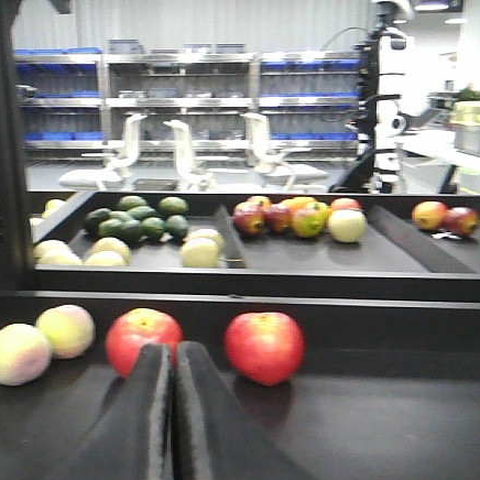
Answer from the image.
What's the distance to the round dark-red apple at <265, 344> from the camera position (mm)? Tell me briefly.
Roughly 669 mm from the viewpoint.
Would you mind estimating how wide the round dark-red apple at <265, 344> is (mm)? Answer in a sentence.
I'd say 98 mm.
